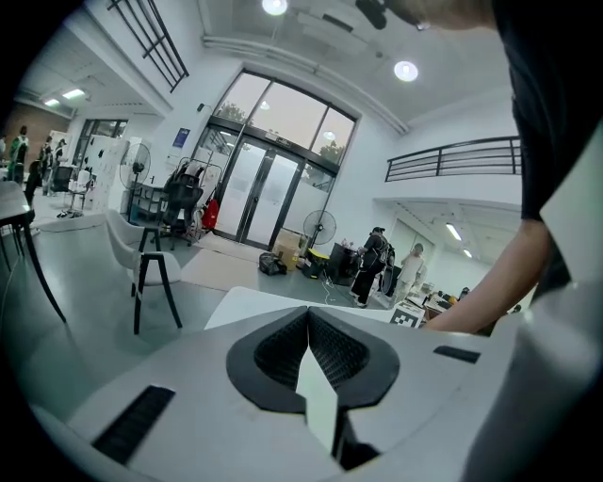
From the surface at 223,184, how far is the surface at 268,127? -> Taking depth into account, the surface at 223,184 and the surface at 268,127 are 5.7 feet apart.
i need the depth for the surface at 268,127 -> Along the camera's viewing axis, the surface at 268,127 is 9.3 feet out.
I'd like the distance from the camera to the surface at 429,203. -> In this image, the depth of the surface at 429,203 is roughly 8.8 feet.
